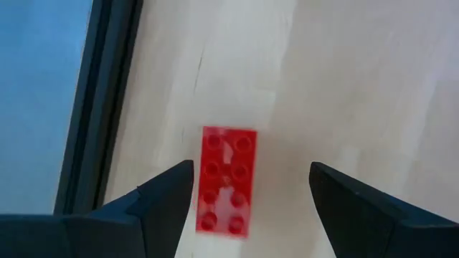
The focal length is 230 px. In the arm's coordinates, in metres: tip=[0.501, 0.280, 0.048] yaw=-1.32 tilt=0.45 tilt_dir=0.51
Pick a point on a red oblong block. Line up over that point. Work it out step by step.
Red oblong block: at (229, 181)
Going straight down, the gripper lands at: (254, 168)
Gap right in the picture: about -0.015 m
Gap up in the picture: about -0.007 m
Picture right, in the arm's axes = (cos(yaw), sin(yaw)) = (cos(-1.32), sin(-1.32)) = (0.248, -0.969)
Picture up, in the arm's axes = (-sin(yaw), cos(yaw)) = (0.969, 0.248)
Move = gap right * picture right + gap up * picture up = -0.015 * (0.248, -0.969) + (-0.007) * (0.969, 0.248) = (-0.011, 0.013) m
New position = tip + move = (0.501, 0.280) + (-0.011, 0.013) = (0.490, 0.293) m
Distance to move = sqrt((-0.011)^2 + 0.013^2) = 0.017 m
Lined up already (within 0.02 m)? 0.017 < 0.02, so yes
